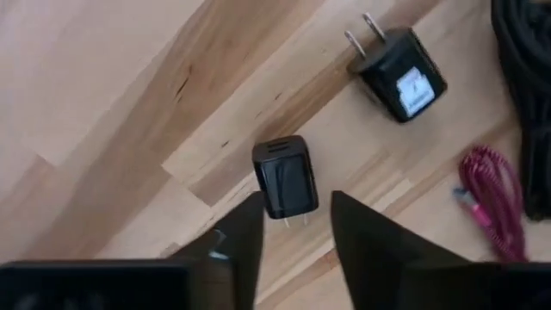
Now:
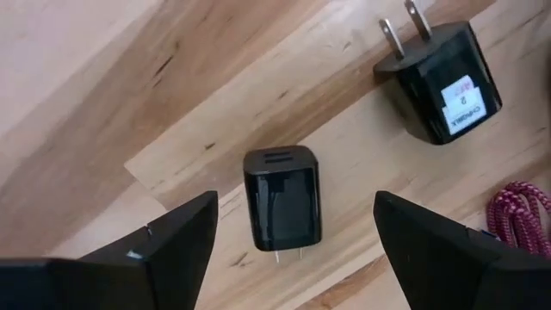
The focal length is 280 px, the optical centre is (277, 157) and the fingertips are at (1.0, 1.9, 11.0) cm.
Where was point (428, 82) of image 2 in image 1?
[386, 76]
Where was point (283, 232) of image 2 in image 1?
[290, 203]
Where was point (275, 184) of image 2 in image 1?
[278, 168]
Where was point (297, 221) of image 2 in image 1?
[299, 194]
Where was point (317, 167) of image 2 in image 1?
[308, 152]
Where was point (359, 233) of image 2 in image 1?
[361, 195]
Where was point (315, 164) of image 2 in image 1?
[306, 150]
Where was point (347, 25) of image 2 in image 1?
[322, 36]
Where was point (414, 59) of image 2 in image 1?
[373, 61]
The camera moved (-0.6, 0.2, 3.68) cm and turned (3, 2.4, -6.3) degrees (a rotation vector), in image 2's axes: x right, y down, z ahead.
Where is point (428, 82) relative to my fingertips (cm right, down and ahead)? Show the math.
Match in image 1: (386, 76)
Lens distortion: small
Without the rotation = (386, 76) rotated by (-3, -2.4, 6.3) degrees = (379, 104)
Shift in x = 379 − 428 = -49 px
Pixels from centre = 379 − 277 = 102 px
Depth = (focal length × move right − pixels from centre × move ahead) / shift = (280 × (-0.6) − 102 × 3.68) / (-49) = (-168 − 375.36) / (-49) = -543.36 / (-49) = 11.1 cm
Right of the camera = (x − centre x) × depth / focal length = (428 − 277) × 11.1 / 280 = 6.0 cm
Down from the camera = (y − centre y) × depth / focal length = (82 − 157) × 11.1 / 280 = -3.0 cm
From the fingertips = (right, down, depth) − fingertips = (6.0, -3.0, 11.1) − (1.0, 1.9, 11.0) = (5.0, -4.9, 0.1) cm
Between the fingers? no
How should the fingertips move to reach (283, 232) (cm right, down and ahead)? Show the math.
Match in image 1: (290, 203)
Lens distortion: small, but the point shifts too little to triangulate reliably
Estimated depth ≈ 12.1 cm
Right of the camera = (x − centre x) × depth / focal length = (283 − 277) × 12.1 / 280 = 0.3 cm
Down from the camera = (y − centre y) × depth / focal length = (232 − 157) × 12.1 / 280 = 3.2 cm
From the fingertips = (right, down, depth) − fingertips = (0.3, 3.2, 12.1) − (1.0, 1.9, 11.0) = (-0.7, 1.3, 1.1) cm
Between the fingers? maybe
